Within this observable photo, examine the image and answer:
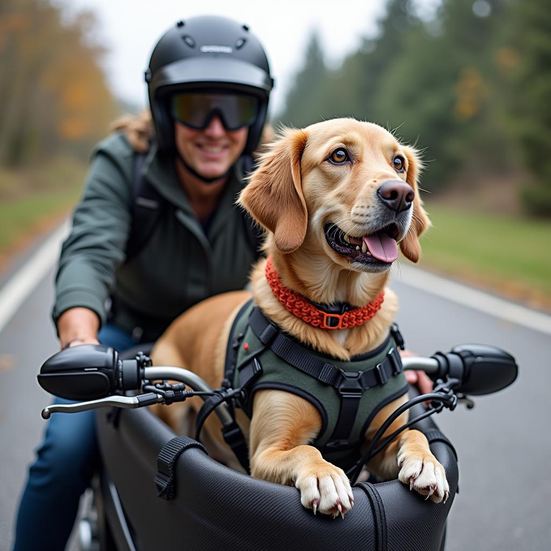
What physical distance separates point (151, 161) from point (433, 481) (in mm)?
2000

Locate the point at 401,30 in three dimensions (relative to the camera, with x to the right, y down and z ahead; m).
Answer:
(8.56, -16.60, 41.09)

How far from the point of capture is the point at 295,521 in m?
1.48

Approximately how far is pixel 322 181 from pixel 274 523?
1.24 metres

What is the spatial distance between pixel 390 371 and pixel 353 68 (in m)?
46.9

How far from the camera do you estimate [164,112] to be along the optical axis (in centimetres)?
294

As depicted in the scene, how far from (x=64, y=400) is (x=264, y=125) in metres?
1.70

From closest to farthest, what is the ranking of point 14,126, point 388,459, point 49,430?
point 388,459 → point 49,430 → point 14,126

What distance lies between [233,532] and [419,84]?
33.7 m

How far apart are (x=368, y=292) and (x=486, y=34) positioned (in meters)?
36.0

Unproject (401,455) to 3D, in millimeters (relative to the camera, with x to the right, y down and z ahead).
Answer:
(374, 534, 1796)

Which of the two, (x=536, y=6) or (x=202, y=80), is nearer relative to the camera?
(x=202, y=80)

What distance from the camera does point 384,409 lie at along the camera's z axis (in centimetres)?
207

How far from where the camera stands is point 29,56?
2602 cm

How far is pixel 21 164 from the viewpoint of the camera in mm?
33719

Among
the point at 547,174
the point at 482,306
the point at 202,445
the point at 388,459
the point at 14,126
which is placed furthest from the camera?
the point at 14,126

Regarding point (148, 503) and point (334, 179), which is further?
point (334, 179)

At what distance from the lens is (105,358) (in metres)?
1.86

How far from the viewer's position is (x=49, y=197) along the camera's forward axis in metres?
26.7

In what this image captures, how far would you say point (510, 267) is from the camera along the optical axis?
11117mm

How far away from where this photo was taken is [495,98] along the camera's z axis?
2980 centimetres

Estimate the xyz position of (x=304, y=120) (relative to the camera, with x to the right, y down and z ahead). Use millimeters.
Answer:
(2875, -15501, 60469)

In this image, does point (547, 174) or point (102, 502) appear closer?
point (102, 502)
